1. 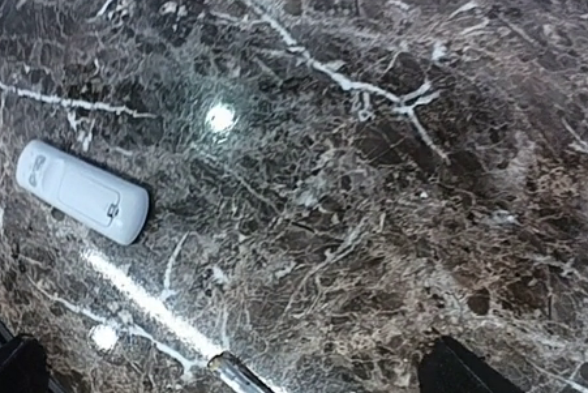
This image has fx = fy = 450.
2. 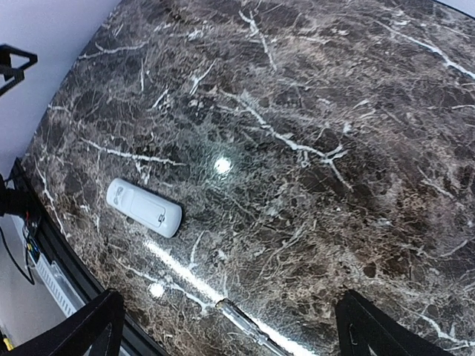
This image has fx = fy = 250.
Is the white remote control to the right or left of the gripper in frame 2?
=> left
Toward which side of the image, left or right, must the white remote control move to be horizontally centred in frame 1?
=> right
